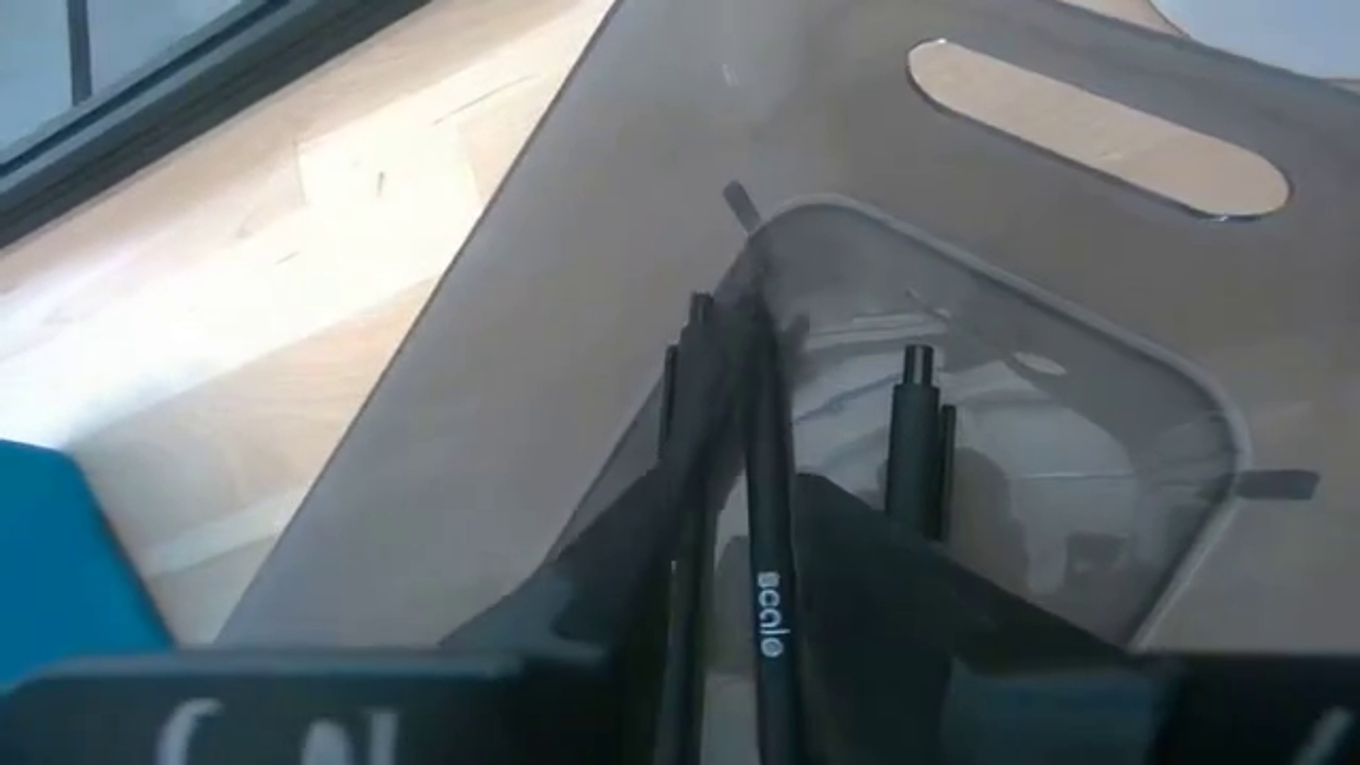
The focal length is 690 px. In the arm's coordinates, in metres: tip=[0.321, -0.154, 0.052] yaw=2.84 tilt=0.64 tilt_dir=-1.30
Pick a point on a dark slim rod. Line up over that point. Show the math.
Dark slim rod: at (768, 411)
Where the gripper would land: (816, 495)
Offset right in the image ~ -0.009 m
Offset up in the image ~ 0.020 m
Image right, in the arm's axes = (cos(yaw), sin(yaw)) = (cos(2.84), sin(2.84)) = (-0.955, 0.297)
Image up, in the arm's axes = (-sin(yaw), cos(yaw)) = (-0.297, -0.955)
Move = offset right * image right + offset up * image up = -0.009 * (-0.955, 0.297) + 0.020 * (-0.297, -0.955) = (0.003, -0.022) m
New position = tip + move = (0.321, -0.154) + (0.003, -0.022) = (0.324, -0.176) m
Length of the move = sqrt(0.003**2 + (-0.022)**2) = 0.022 m
Lined up before the move (within 0.02 m)? 0.022 >= 0.02, so no
